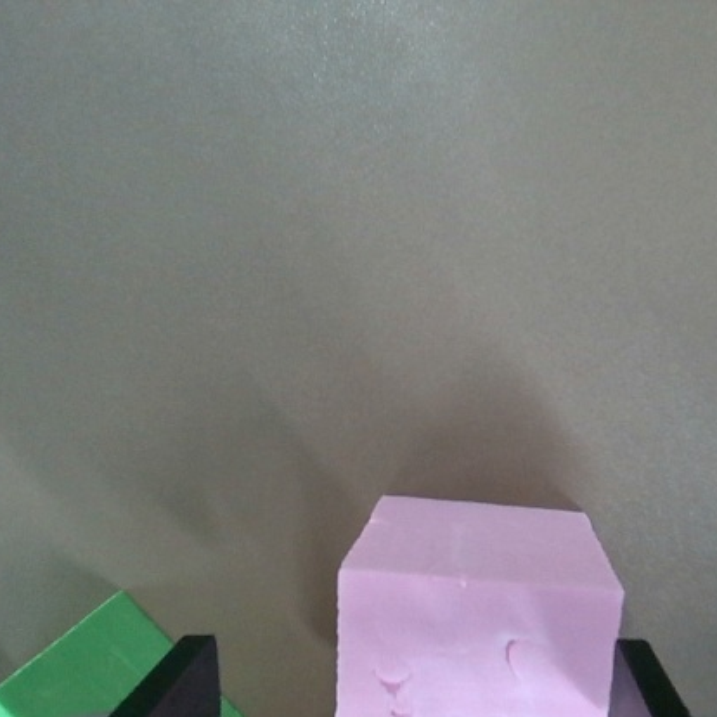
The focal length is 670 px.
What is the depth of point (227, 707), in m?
0.215
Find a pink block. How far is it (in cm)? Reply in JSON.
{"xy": [480, 619], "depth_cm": 14.5}
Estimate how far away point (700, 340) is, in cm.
19.2
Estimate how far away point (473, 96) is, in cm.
18.4
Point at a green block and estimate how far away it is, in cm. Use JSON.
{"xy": [92, 667], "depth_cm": 18.5}
